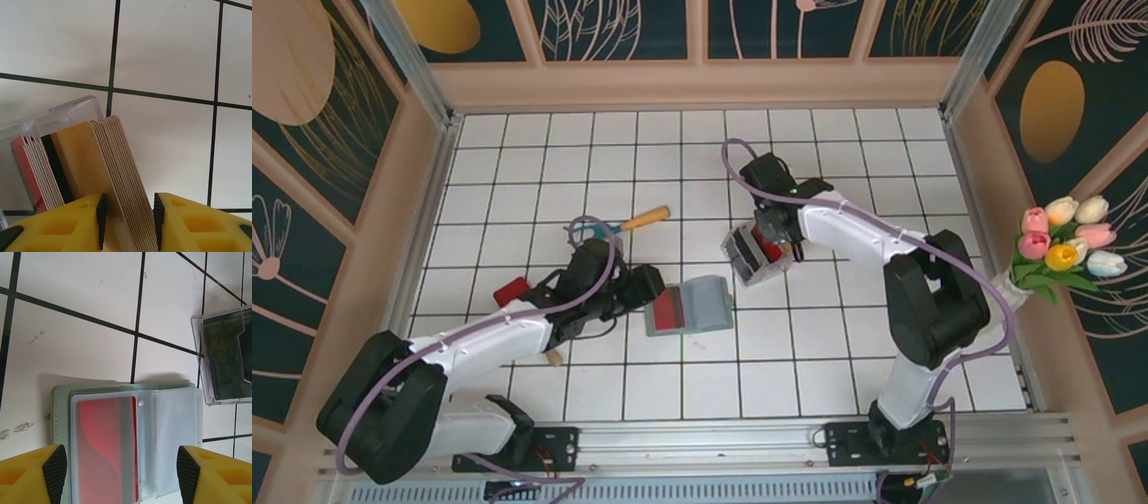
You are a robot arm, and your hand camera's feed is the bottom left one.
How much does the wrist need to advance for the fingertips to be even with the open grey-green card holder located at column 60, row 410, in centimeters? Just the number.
4.7
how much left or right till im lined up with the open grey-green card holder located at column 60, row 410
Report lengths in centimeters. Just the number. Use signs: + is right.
-4.1
